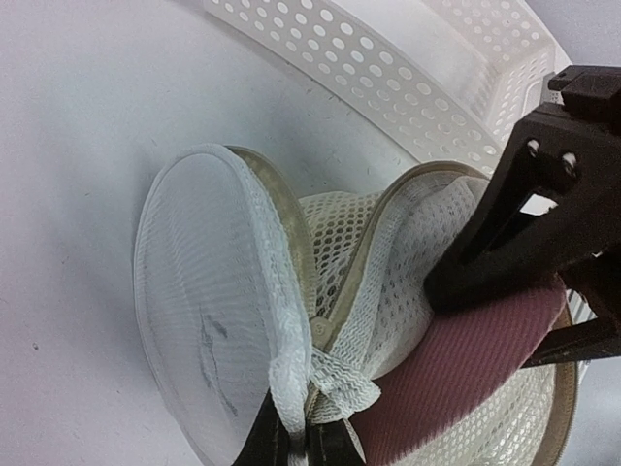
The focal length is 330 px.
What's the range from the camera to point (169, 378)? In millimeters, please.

174 millimeters.

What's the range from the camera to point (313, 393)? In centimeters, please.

The camera is 7.0 centimeters from point (313, 393).

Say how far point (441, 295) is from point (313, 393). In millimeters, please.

Approximately 50 millimeters.

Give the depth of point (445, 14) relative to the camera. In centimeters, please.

It's about 28.8 centimeters away.

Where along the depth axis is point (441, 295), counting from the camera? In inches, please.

3.7 inches or so.

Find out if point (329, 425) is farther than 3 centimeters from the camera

yes

